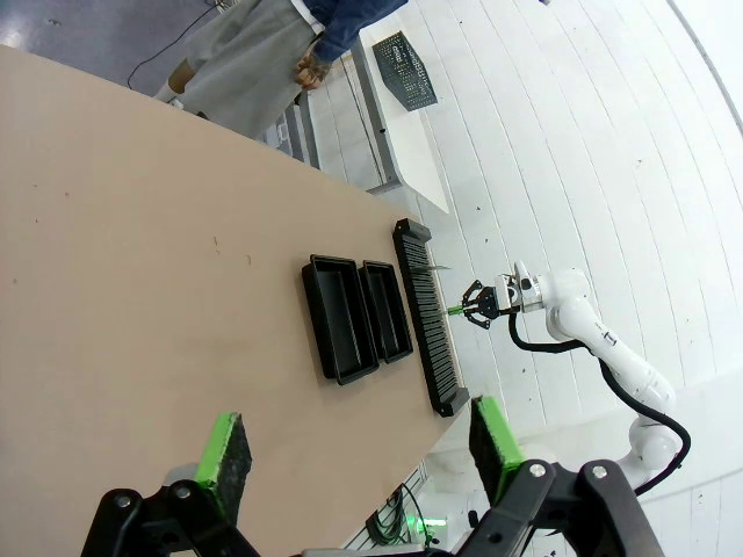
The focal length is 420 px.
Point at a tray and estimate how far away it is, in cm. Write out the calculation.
Position in the image: (341, 360)
Edge pixels: (326, 257), (353, 379)
Size in the image = sqrt((353 - 326)^2 + (379 - 257)^2) = 125 px
Physical size: about 18.7 cm
Distance = focal length * physical size / size in the image = 420 * 18.7 / 125 = 62.8 cm
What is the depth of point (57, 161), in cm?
28.4
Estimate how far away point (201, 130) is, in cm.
47.3
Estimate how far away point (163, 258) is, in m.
0.380
